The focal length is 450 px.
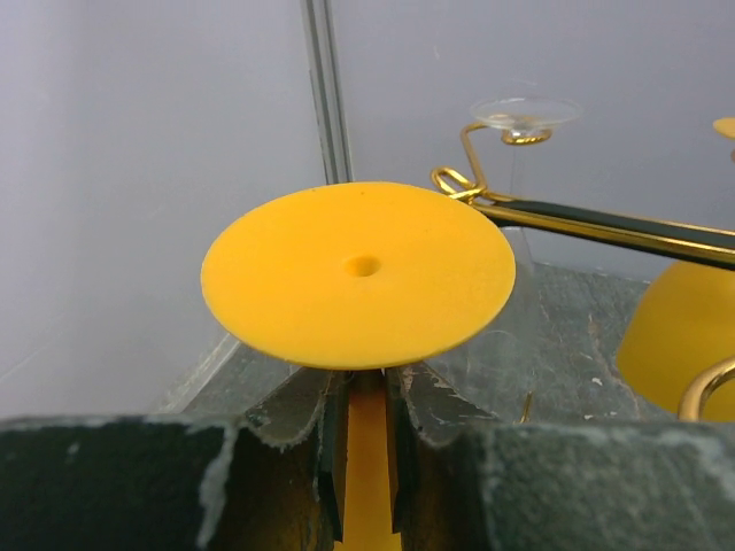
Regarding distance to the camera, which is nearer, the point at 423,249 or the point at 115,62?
the point at 423,249

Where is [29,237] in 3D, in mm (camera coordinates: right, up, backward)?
(-242, 26, -311)

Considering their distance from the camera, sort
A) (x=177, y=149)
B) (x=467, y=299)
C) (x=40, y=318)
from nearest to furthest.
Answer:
(x=467, y=299)
(x=40, y=318)
(x=177, y=149)

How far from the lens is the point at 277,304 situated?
0.314ft

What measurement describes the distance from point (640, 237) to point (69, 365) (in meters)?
0.400

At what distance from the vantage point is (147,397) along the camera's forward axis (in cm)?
43.3

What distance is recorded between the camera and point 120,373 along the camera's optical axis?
0.400 m

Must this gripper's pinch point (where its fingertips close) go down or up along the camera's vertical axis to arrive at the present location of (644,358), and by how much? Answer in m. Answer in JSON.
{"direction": "down", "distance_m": 0.035}

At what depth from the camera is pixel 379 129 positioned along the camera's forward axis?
0.653m

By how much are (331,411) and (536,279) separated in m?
0.550

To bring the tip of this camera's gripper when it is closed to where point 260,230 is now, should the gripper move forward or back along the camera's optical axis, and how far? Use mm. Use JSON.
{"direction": "back", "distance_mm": 29}

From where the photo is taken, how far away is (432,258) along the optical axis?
0.352ft

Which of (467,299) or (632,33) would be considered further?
(632,33)

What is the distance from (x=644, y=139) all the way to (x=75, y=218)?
1.925ft

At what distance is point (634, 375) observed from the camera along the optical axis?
298 mm

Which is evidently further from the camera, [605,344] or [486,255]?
[605,344]

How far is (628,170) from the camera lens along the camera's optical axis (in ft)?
1.798

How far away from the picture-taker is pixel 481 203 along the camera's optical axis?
208 millimetres

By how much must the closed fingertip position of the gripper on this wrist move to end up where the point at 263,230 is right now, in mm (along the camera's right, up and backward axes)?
(-27, 31, 29)

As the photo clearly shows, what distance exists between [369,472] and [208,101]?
0.437 m

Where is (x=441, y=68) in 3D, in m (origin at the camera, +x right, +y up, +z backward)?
(0.085, 0.263, -0.567)

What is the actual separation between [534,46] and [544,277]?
0.916ft

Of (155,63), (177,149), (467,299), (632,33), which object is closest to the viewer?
(467,299)

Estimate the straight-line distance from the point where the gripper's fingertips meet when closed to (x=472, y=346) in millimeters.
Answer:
375

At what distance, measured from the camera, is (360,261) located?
11.0 centimetres

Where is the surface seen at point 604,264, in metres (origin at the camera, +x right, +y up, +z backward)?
(0.309, 0.014, -0.598)

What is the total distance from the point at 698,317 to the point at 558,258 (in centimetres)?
37.2
